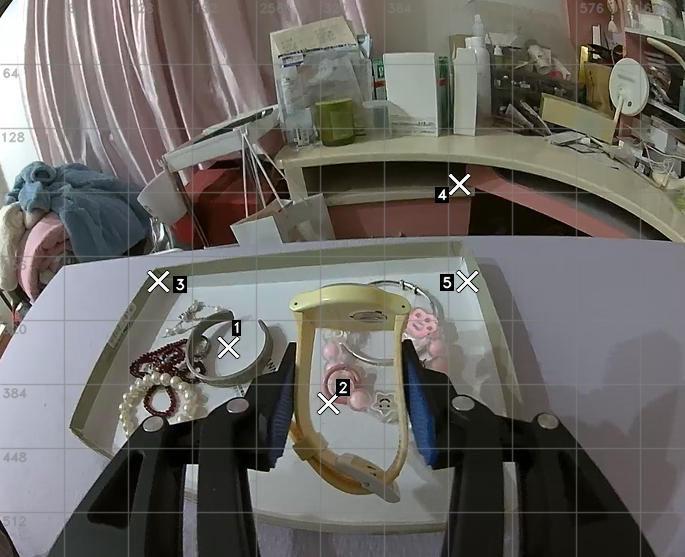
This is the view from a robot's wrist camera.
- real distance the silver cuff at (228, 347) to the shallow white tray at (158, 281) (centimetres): 12.9
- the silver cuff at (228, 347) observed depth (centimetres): 20.5
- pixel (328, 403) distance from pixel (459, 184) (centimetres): 54.2
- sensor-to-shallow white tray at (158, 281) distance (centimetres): 26.0
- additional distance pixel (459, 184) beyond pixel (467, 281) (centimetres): 35.0
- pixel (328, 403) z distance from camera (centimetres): 16.2
